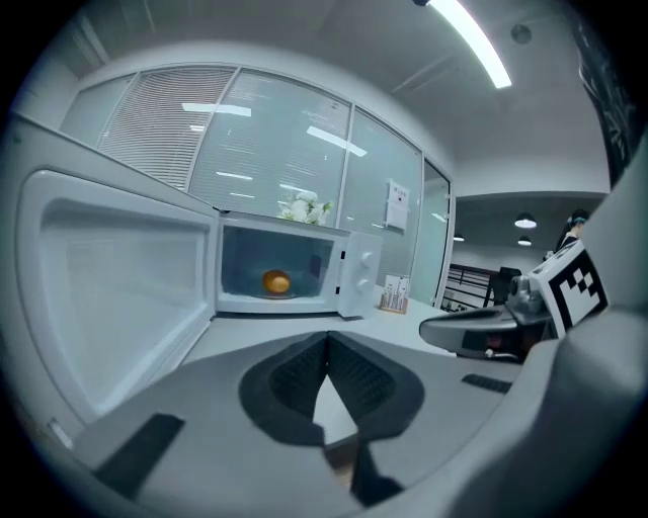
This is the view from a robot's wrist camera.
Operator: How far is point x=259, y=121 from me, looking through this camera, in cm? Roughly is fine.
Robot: ~82 cm
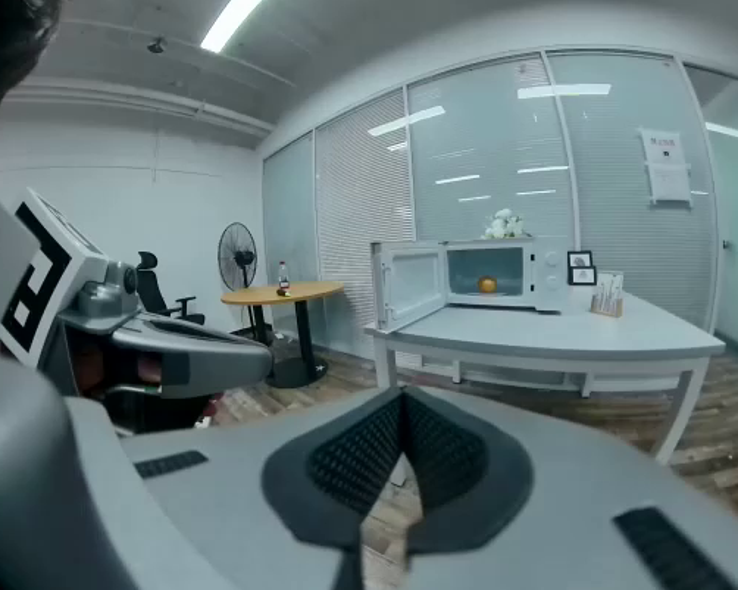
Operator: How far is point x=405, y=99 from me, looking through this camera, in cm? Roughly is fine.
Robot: ~137 cm
